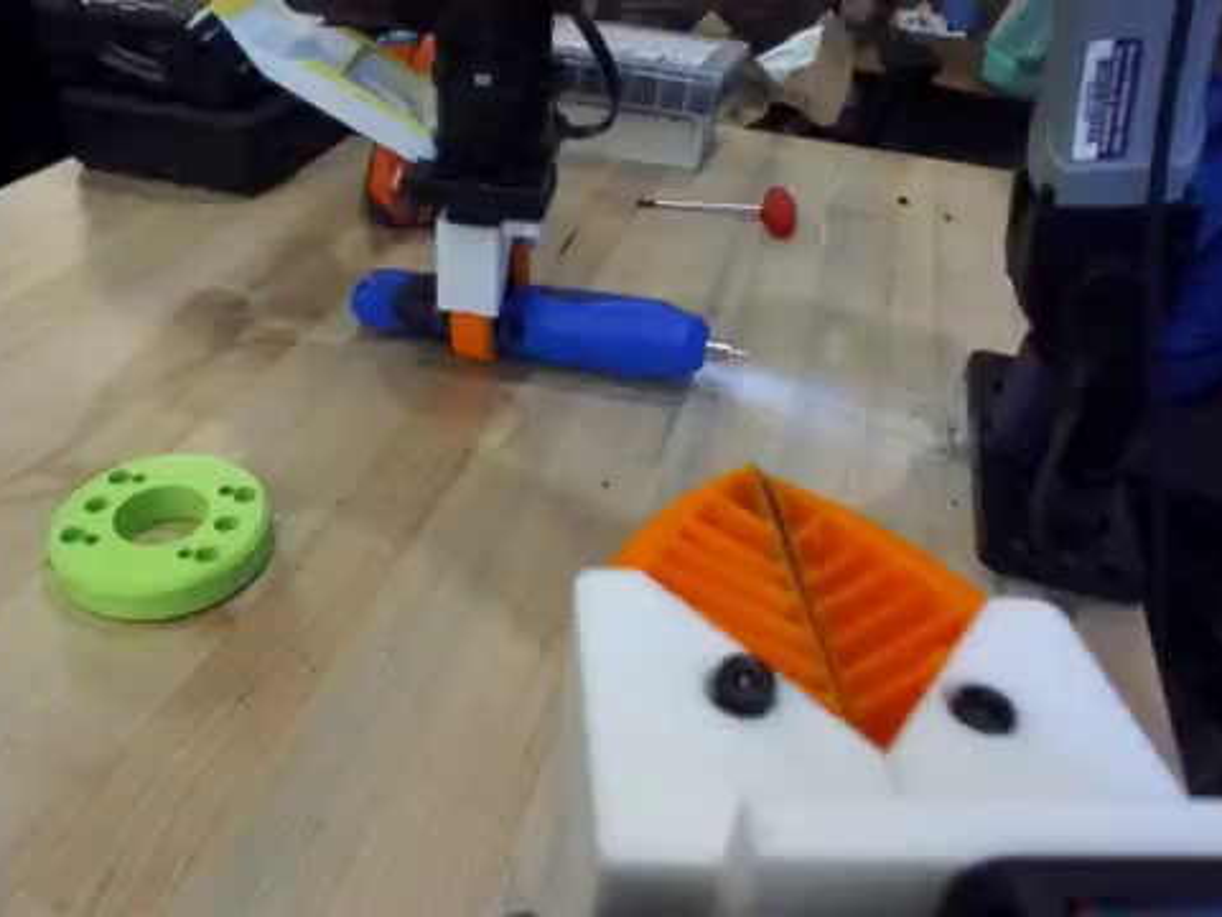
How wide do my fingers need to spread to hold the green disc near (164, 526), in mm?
87 mm
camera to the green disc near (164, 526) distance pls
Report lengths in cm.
41.0 cm
